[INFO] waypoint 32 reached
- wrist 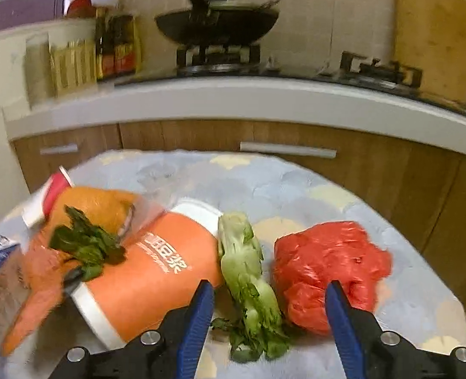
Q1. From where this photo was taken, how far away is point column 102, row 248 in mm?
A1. 145 millimeters from the camera.

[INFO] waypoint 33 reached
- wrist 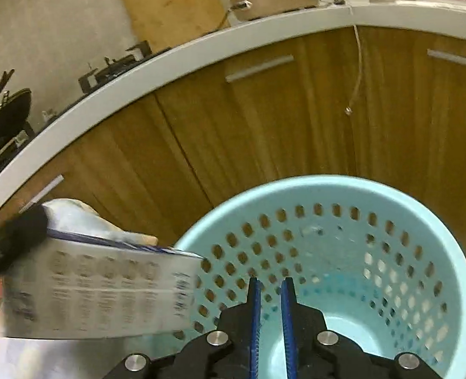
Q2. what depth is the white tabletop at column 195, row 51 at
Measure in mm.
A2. The white tabletop at column 195, row 51 sits about 419 millimeters away.

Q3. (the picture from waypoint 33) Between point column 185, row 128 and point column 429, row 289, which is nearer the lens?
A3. Point column 429, row 289 is closer.

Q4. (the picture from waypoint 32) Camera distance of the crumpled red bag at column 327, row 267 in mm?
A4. It's roughly 147 millimeters from the lens.

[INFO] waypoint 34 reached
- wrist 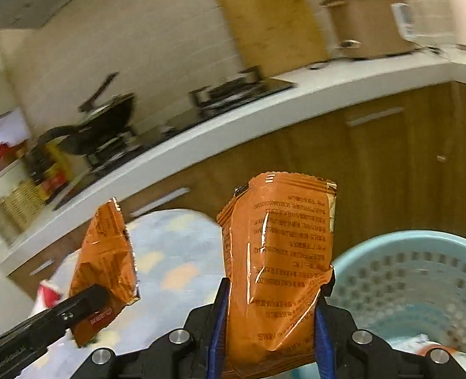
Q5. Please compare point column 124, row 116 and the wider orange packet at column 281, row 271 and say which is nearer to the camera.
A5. Pretty sure it's the wider orange packet at column 281, row 271.

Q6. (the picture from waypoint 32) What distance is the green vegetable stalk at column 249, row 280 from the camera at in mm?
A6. About 144 millimeters from the camera.

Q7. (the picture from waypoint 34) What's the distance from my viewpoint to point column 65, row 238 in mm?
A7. I'd estimate 590 millimeters.

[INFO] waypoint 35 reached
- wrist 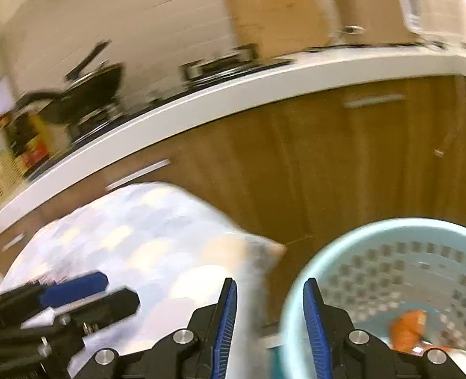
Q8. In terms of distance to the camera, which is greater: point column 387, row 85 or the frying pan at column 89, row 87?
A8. The frying pan at column 89, row 87 is further away.

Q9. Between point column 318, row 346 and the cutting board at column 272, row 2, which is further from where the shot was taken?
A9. The cutting board at column 272, row 2, it's more distant.

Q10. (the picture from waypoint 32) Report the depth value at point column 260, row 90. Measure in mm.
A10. Close to 348 millimeters.

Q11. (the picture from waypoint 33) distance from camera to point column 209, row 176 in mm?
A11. I'd say 558 millimeters.

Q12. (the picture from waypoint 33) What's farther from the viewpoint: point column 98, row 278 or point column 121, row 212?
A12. It's point column 121, row 212.

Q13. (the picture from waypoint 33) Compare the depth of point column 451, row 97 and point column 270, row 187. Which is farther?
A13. point column 451, row 97

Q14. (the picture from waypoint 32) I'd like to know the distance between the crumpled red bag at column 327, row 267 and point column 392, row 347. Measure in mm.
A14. I get 91 millimeters.

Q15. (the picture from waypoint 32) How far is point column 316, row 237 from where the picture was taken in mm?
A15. 166 millimeters or so.

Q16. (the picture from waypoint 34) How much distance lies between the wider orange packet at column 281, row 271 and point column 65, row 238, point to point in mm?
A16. About 683 millimeters, straight-line.

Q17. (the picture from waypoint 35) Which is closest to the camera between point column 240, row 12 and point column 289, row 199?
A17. That's point column 289, row 199.

